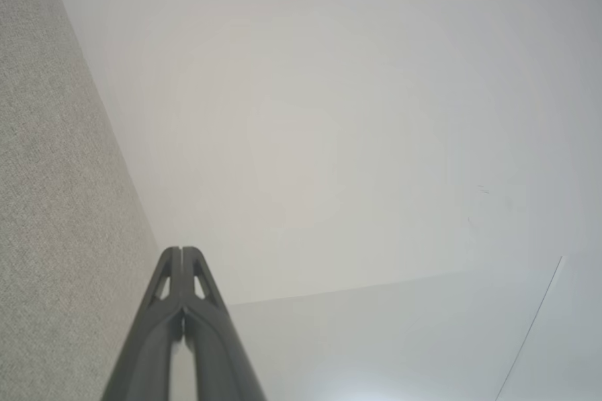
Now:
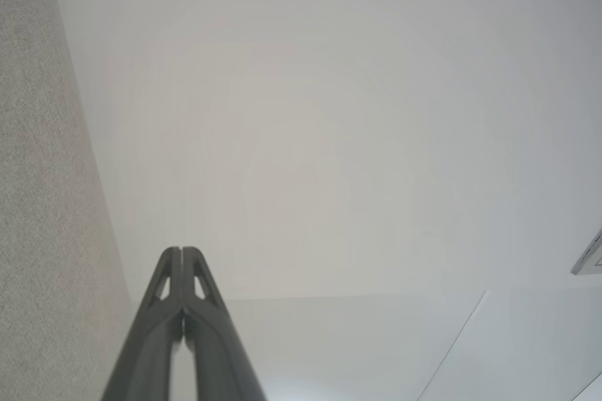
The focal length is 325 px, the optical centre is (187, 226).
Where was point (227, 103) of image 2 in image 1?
[247, 105]
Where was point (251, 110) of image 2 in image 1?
[271, 108]
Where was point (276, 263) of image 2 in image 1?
[322, 254]
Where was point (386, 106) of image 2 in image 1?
[410, 79]
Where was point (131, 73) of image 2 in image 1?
[153, 94]
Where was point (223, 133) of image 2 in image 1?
[248, 134]
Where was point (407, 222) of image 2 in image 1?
[455, 192]
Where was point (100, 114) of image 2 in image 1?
[130, 137]
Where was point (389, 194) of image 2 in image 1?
[430, 166]
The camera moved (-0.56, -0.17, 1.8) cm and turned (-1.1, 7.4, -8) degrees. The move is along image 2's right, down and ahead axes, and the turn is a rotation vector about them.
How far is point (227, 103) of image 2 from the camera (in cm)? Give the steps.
Same point in image 1: (247, 105)
Lens distortion: small
With the camera's turn undone = (247, 105) rotated by (1.1, -7.4, 8) degrees = (221, 107)
Shift in x = 221 − 227 = -6 px, too small to triangulate
Depth by eye ≈ 44.2 cm
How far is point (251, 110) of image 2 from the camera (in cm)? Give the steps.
Same point in image 1: (271, 108)
Lens distortion: small
With the camera's turn undone = (271, 108) rotated by (1.1, -7.4, 8) degrees = (244, 114)
Shift in x = 244 − 251 = -7 px, too small to triangulate
Depth by eye ≈ 44.3 cm
